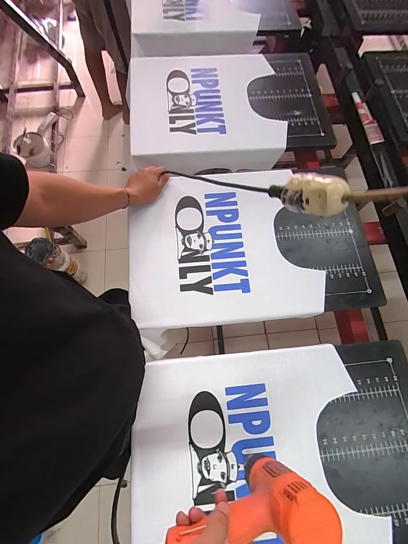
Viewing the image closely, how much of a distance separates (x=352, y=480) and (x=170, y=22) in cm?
157.7

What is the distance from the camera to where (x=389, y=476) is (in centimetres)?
44.7

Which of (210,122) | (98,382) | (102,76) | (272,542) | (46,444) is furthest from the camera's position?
(102,76)

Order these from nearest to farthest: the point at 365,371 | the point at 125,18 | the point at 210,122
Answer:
the point at 365,371, the point at 210,122, the point at 125,18

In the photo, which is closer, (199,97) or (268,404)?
(268,404)

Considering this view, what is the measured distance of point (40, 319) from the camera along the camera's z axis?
24.4 centimetres

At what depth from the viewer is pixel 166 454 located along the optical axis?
0.452 metres

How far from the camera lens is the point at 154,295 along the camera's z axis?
1.798ft

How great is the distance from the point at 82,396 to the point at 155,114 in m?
0.800

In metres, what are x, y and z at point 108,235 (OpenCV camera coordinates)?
(-0.619, -0.235, 1.569)

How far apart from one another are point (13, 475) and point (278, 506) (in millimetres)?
270

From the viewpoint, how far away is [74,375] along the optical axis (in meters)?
0.274

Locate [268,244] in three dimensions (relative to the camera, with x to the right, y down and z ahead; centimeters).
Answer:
(16.3, -6.9, 60.0)

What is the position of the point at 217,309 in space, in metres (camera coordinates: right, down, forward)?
(0.030, 0.087, 0.537)

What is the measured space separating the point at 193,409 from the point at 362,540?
1.220 feet

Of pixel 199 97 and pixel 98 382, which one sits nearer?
pixel 98 382

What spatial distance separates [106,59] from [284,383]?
8.219 feet

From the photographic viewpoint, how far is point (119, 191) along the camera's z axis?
53.2 centimetres

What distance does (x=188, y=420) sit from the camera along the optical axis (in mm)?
469

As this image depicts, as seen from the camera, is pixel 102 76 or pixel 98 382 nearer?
pixel 98 382

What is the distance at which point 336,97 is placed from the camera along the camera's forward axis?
795 millimetres

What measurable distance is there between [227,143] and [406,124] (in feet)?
1.858

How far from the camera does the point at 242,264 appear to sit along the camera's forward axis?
0.584 metres
